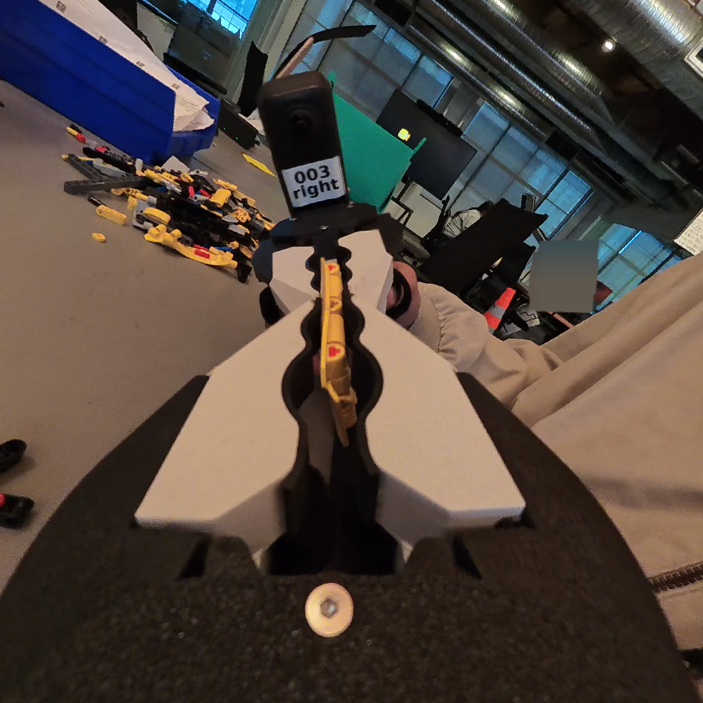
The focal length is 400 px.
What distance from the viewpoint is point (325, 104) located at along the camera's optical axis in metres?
0.23

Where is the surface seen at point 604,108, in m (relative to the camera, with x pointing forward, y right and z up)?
(4.363, 2.779, 2.706)

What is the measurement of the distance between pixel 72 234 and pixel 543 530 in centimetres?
36.2

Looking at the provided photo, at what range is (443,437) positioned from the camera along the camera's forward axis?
0.263ft

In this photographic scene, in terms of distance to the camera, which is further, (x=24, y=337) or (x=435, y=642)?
(x=24, y=337)

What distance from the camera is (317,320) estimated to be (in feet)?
0.40

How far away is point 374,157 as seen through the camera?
1374 millimetres

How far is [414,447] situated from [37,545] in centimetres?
6.3

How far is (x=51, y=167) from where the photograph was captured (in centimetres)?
36.0

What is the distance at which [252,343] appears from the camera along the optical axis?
4.12 inches

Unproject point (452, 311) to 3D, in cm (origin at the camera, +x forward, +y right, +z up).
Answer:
(36.4, 9.1, 3.8)

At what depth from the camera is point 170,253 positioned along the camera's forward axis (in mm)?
366

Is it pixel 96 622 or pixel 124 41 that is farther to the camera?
pixel 124 41

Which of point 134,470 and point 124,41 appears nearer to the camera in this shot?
point 134,470

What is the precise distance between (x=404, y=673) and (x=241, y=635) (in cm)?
1.9

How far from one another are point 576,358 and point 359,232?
228 millimetres

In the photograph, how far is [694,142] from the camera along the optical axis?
425.3 cm

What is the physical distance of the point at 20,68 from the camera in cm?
44.6

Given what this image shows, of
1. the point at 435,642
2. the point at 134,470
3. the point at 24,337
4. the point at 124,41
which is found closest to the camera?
the point at 435,642

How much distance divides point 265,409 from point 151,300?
0.26m

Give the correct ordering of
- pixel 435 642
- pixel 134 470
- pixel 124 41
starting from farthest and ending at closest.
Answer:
1. pixel 124 41
2. pixel 134 470
3. pixel 435 642

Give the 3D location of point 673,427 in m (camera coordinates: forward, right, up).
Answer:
(0.257, 0.199, -0.046)

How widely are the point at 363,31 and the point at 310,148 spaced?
160.2cm
